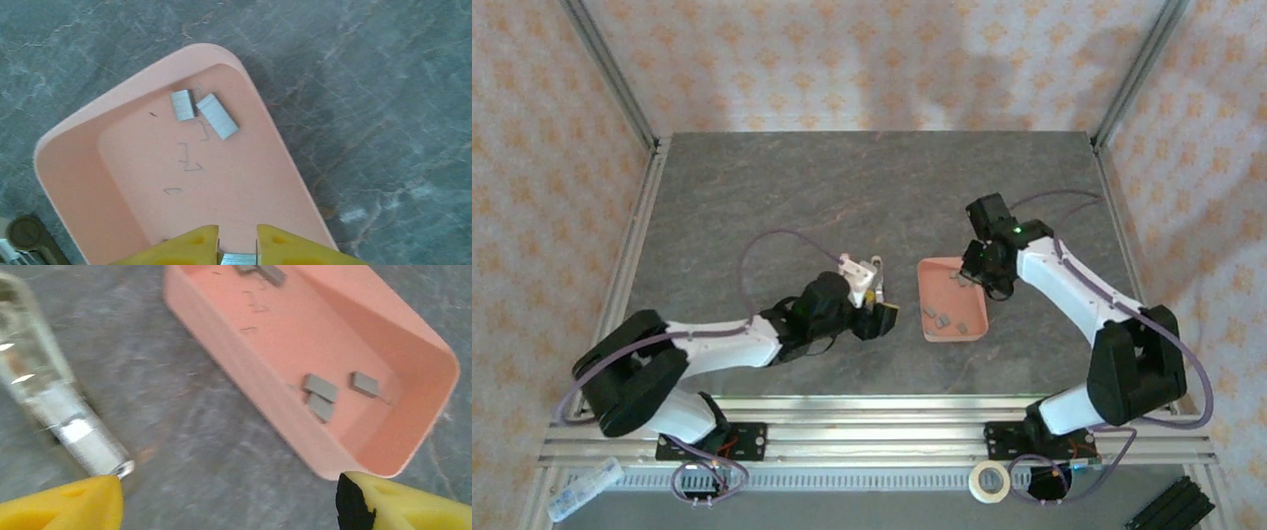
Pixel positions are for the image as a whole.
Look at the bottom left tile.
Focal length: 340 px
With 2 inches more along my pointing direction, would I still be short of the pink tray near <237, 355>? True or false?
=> true
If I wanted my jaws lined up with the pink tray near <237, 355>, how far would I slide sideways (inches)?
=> 0.2 inches to the right
